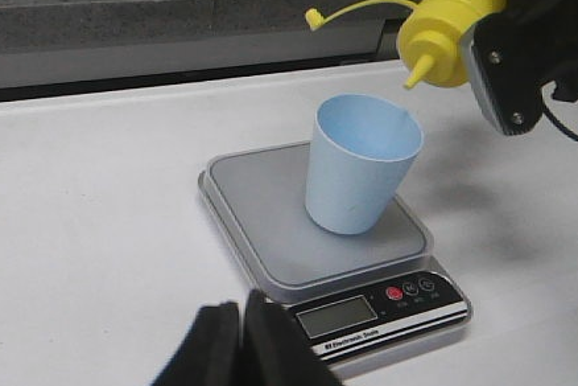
> Considering only the image's vertical axis, to reach the scale located at (x=372, y=299), which way does the cup need to move?
Down
> Is the cup less than 30 millimeters wide from edge to edge?
No
